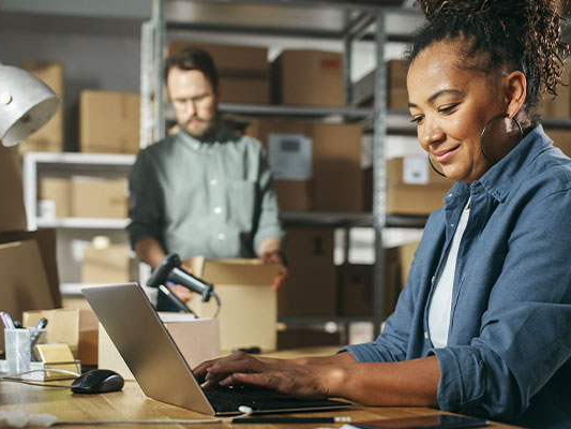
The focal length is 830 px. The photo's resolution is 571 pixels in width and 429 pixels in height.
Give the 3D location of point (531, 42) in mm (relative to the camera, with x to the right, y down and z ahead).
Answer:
(369, -257, 1229)

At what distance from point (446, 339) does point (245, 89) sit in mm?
2562

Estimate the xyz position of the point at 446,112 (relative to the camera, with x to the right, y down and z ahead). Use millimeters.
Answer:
(238, -151, 1219)

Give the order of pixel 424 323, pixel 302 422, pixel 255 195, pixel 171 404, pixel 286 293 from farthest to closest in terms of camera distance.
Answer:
1. pixel 286 293
2. pixel 255 195
3. pixel 424 323
4. pixel 171 404
5. pixel 302 422

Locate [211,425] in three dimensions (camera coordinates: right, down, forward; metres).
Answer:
(-0.08, 0.23, 0.91)

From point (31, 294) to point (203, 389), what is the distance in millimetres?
1126

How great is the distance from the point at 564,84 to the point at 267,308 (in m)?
1.02

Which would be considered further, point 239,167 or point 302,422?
point 239,167

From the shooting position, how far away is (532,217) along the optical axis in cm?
106

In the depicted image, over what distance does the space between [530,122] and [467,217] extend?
17 cm

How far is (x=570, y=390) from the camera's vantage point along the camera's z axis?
41.6 inches

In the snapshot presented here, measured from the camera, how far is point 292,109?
12.2 ft

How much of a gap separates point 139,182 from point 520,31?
195 centimetres

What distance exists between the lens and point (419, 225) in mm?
3871

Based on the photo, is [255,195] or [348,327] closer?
[255,195]

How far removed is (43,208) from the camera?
4796 millimetres

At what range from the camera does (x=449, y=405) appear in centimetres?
101

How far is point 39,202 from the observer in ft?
15.8

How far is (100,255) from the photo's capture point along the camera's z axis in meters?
4.76

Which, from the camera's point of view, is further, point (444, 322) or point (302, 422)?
point (444, 322)

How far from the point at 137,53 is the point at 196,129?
2.88m

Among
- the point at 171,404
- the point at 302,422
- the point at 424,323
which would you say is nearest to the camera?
the point at 302,422

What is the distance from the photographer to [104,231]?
5.23m
